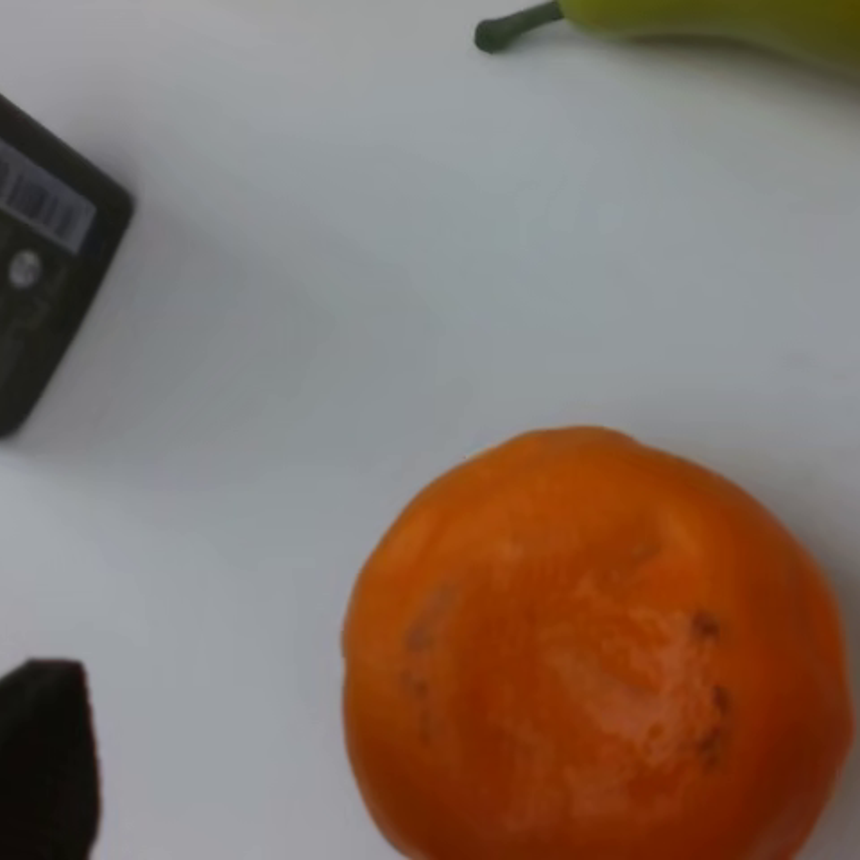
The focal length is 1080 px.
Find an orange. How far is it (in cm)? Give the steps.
Position in the image: (601, 647)
Opposite edges: (343, 643), (842, 643)
Span in the image = 842 − 343 = 499 px
Actual span ≈ 6.9 cm
Distance from the camera = focal length × actual span / span in the image = 1080 × 6.9 / 499 = 14.9 cm
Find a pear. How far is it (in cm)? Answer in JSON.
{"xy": [835, 33], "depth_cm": 16.2}
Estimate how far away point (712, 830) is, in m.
0.130
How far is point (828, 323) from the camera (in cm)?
19.3
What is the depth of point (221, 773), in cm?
20.2
